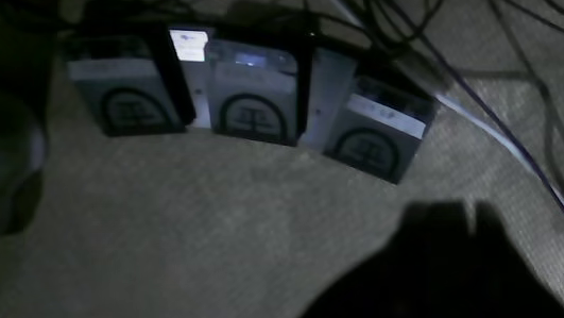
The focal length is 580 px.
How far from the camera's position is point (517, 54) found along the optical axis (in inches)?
21.97

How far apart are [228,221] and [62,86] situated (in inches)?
8.76

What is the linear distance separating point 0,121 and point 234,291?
1.033ft

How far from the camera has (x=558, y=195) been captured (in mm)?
597

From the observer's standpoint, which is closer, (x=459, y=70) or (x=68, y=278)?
(x=459, y=70)

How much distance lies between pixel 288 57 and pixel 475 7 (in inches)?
7.32

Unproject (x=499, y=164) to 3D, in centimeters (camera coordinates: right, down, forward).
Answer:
(23.7, 0.2, 60.8)

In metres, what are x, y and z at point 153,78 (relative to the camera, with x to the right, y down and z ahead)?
(-0.119, -0.076, 0.649)

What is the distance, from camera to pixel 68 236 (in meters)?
0.817

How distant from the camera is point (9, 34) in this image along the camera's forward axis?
711mm

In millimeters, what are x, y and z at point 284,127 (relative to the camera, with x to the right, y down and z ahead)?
(6, -31, 624)

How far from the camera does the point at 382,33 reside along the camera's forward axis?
59.7cm

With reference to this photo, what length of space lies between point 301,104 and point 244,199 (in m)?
0.160

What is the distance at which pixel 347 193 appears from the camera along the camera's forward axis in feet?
2.207

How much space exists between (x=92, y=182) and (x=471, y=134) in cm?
44.9

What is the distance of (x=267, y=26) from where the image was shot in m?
0.633

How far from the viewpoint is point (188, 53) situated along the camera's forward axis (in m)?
0.653

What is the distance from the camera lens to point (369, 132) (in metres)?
0.594

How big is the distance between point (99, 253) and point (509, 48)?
568mm

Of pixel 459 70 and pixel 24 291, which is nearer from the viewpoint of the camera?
pixel 459 70
